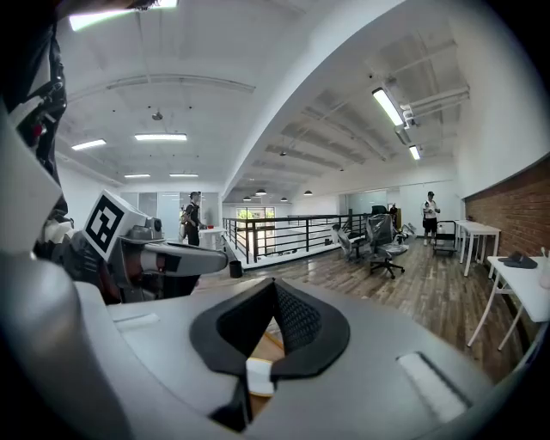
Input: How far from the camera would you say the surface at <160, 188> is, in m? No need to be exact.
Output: Around 4.75 m.
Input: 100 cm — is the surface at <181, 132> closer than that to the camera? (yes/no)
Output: No.
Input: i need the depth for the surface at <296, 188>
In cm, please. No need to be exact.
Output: Around 597 cm.
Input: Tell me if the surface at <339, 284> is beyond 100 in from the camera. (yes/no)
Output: No.
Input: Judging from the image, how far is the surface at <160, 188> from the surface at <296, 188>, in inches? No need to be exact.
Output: Around 252 in.
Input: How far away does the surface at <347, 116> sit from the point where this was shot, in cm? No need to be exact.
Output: Around 249 cm.
